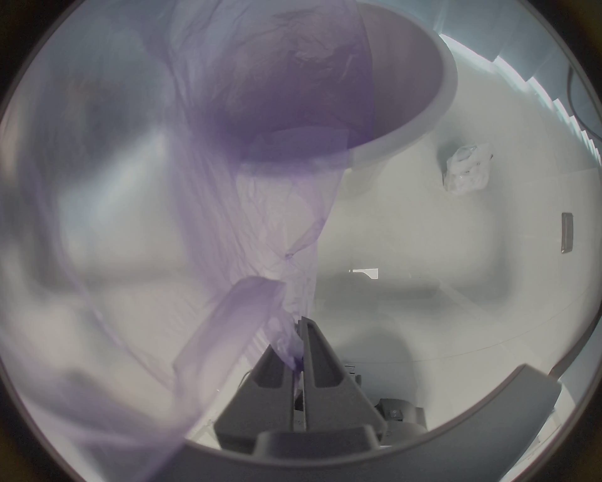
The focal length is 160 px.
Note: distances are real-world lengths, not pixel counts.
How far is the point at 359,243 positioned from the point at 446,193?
20.1 cm

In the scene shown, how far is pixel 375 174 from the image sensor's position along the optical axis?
28.2 centimetres

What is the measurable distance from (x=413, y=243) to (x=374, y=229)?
8.0 cm

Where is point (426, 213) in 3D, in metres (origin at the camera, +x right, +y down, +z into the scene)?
(0.237, -0.053, 0.256)

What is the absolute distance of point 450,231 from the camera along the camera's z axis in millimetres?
237

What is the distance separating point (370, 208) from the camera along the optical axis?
0.955 feet

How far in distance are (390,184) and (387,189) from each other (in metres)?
0.011

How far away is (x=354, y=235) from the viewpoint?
30.1 centimetres

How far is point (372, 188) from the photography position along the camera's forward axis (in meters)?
0.287

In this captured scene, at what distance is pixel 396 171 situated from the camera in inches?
10.59

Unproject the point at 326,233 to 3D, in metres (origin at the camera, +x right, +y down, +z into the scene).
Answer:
(0.051, -0.015, 0.317)

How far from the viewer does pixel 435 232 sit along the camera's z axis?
250 millimetres

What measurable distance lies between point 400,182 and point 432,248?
137 millimetres

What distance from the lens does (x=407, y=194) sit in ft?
0.877

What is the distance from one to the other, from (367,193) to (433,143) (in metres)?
0.178

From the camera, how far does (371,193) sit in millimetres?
288

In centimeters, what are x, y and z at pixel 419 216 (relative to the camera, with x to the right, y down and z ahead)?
(22.4, -4.7, 26.1)
